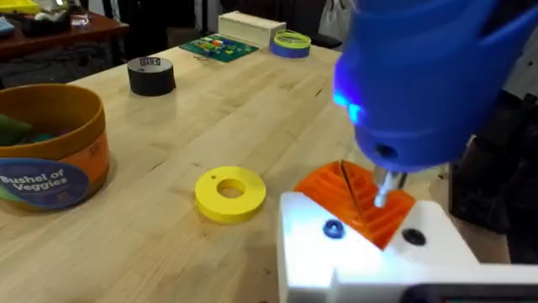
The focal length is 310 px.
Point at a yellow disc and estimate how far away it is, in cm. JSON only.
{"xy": [224, 209], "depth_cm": 35.8}
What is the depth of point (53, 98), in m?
0.392
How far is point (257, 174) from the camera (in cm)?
44.2
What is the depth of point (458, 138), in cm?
10.9
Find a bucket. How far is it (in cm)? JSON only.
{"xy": [55, 168], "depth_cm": 31.1}
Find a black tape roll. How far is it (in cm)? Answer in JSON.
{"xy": [150, 70], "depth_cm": 58.4}
